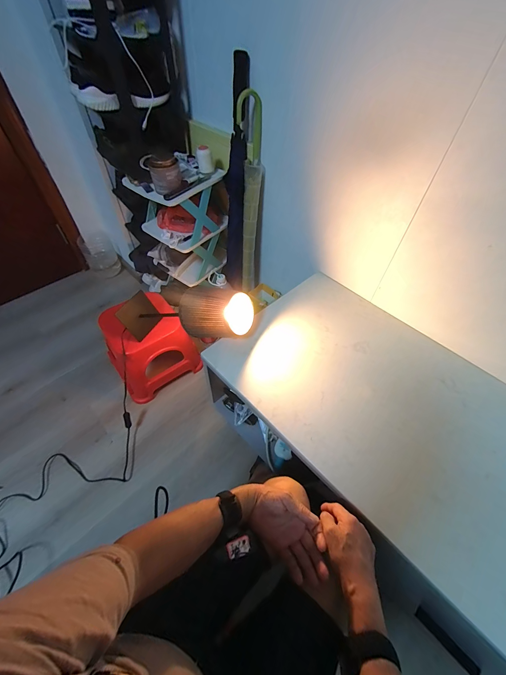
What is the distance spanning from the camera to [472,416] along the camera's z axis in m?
0.630

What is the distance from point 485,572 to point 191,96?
4.586 ft

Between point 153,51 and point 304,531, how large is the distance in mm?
1182

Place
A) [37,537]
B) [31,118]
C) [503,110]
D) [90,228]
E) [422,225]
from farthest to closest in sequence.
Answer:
[90,228], [31,118], [37,537], [422,225], [503,110]

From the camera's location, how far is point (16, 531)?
795mm

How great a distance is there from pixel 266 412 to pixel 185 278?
660 mm

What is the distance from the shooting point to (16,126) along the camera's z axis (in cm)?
99.1

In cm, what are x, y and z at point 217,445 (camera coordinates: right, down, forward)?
(-12.4, 38.2, 98.0)

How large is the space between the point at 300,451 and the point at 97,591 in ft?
1.338

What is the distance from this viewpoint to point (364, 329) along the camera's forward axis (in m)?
0.774

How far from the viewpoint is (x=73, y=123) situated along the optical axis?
42.13 inches

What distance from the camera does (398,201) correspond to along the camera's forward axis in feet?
2.073

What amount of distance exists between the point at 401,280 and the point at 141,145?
2.896ft

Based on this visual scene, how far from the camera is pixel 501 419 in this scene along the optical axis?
24.40 inches

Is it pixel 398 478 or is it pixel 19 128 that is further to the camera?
pixel 19 128

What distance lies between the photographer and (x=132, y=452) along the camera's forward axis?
94.1 cm

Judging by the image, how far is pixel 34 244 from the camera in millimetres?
1228

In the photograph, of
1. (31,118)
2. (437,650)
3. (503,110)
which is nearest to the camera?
(503,110)

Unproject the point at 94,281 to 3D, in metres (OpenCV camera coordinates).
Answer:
(-0.776, -0.271, 1.361)

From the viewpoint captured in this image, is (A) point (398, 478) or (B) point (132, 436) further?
(B) point (132, 436)

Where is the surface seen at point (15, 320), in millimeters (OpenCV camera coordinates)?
(-1034, -74, 1209)

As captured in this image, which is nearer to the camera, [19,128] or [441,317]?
[441,317]

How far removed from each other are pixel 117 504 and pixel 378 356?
2.903 feet
